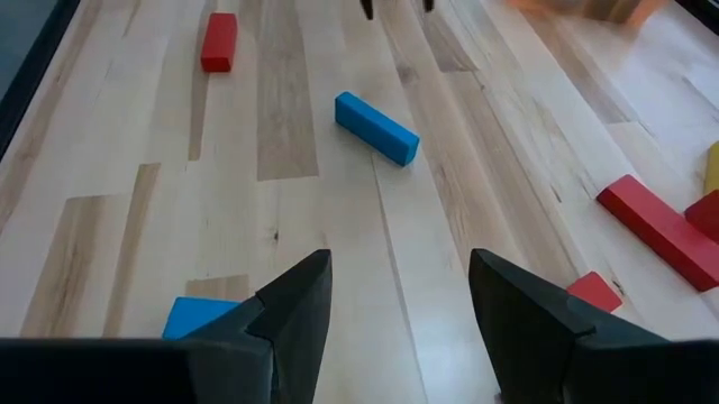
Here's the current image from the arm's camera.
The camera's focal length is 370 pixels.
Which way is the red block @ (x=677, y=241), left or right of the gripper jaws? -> Right.
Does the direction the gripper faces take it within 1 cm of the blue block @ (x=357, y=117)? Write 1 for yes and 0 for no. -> 0
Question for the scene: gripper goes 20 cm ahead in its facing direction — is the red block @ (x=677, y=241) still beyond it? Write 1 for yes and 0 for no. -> 0
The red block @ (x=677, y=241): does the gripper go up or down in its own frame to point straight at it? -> Down.
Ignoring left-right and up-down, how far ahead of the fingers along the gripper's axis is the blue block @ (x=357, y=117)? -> 7.8 in.
